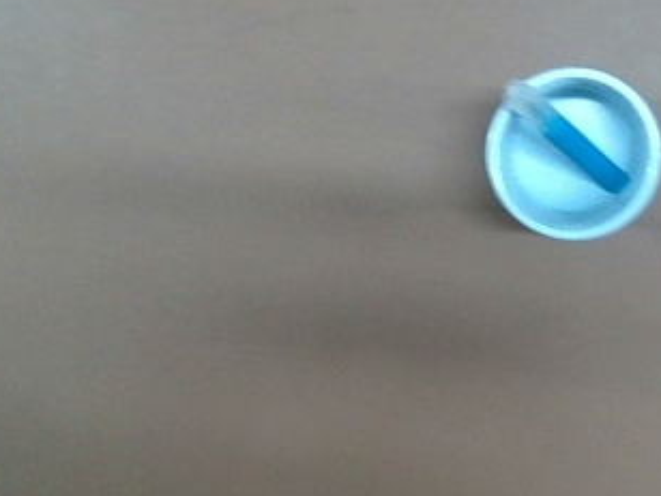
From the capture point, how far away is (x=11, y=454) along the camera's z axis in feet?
2.190

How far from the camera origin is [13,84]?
2.022 ft

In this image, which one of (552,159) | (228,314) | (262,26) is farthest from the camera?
(228,314)

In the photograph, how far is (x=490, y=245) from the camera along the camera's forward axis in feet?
1.762

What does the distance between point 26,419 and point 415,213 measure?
1.106 ft

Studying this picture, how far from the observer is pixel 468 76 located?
0.524m

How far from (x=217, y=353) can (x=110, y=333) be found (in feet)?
0.269

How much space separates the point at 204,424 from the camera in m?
0.617

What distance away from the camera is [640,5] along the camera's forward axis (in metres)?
0.486

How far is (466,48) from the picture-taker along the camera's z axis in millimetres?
522

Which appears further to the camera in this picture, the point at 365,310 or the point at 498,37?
the point at 365,310

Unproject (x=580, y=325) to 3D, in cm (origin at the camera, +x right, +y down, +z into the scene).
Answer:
(16.4, 5.1, 52.8)

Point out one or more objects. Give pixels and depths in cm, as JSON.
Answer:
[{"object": "blue cup", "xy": [505, 166], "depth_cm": 47.0}, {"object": "blue marker", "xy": [586, 144], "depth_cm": 46.5}]

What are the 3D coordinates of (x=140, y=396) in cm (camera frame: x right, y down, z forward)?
(-13.5, 10.7, 62.8)

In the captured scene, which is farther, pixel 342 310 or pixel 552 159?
pixel 342 310

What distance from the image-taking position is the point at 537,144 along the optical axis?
509 mm

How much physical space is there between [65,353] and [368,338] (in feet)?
0.749

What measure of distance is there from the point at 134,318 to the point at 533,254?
288 mm
